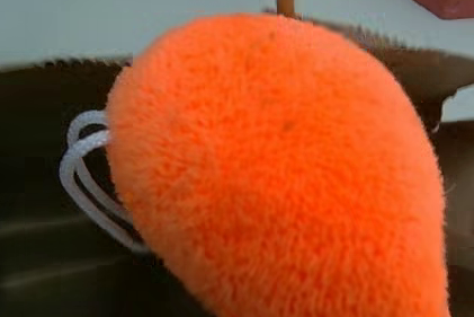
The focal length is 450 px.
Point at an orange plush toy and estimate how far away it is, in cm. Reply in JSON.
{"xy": [273, 163], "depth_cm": 5.8}
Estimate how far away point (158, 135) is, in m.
0.063
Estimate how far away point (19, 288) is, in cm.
18.5
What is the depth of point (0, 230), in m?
0.183
